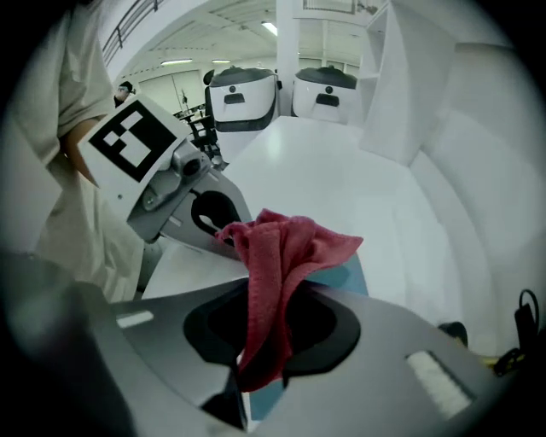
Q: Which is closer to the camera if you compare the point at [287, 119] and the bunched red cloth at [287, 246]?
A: the bunched red cloth at [287, 246]
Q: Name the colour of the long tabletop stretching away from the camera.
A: The tabletop is white.
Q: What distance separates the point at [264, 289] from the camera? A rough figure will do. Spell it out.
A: eighty-one millimetres
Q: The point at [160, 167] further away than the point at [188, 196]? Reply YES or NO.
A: NO
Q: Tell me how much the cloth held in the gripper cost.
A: I can't tell what the cloth cost from this photo.
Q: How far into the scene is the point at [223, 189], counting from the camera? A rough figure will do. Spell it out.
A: one hundred thirty-eight millimetres
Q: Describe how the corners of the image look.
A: The corners are dark, with the rounded black vignette of a wide-angle lens.
